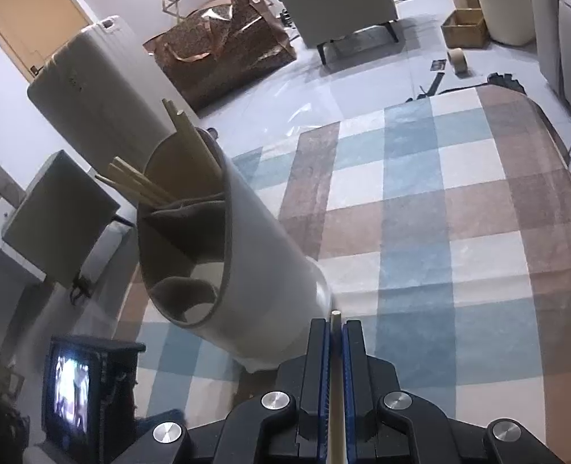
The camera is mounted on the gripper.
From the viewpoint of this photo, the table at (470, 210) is 28.6 cm away.
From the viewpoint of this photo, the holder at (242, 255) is 21.2 cm away.
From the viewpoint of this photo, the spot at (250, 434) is 6.7 cm away.
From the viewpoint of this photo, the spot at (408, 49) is 123.7 cm away.
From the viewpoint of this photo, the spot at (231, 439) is 6.4 cm away.
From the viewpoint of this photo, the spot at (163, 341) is 39.2 cm away.
